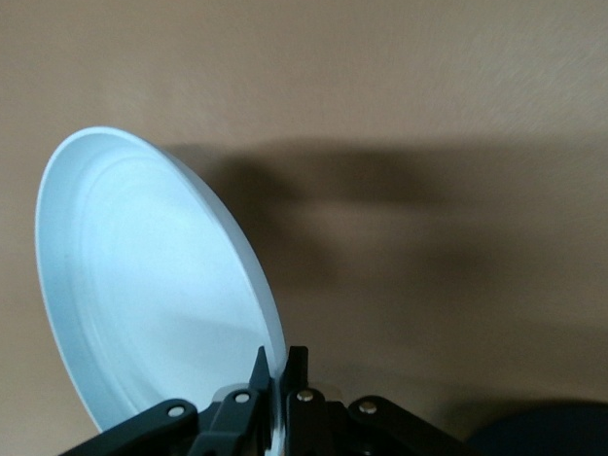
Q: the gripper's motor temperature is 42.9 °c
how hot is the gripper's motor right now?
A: the gripper's motor is at 42.9 °c.
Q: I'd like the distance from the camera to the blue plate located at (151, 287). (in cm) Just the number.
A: 21.1
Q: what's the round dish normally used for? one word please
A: eating
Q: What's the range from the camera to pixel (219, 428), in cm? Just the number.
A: 10.1
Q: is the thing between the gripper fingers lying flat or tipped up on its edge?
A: tipped up on its edge
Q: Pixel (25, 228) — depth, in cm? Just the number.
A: 34.5
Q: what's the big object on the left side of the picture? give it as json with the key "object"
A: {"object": "plate"}
